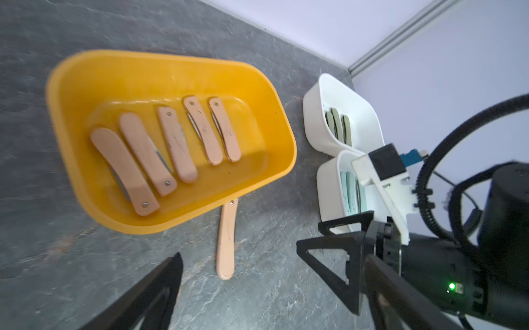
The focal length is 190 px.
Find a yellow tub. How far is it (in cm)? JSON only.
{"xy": [102, 84], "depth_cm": 19.0}
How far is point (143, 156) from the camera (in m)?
0.212
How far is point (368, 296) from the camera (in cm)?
9.1
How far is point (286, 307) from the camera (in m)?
0.275
